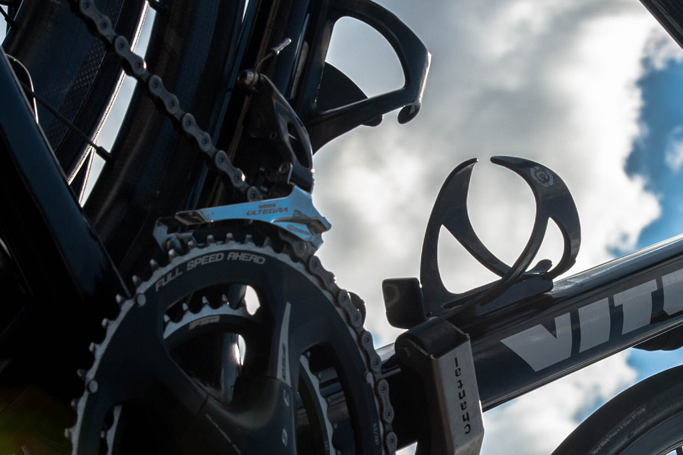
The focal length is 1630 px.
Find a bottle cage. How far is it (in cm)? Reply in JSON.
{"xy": [459, 228], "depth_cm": 86.0}
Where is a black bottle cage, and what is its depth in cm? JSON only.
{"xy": [337, 89], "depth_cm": 89.9}
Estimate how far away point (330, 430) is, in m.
0.79
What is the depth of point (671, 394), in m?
0.95
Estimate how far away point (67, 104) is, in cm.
98.5
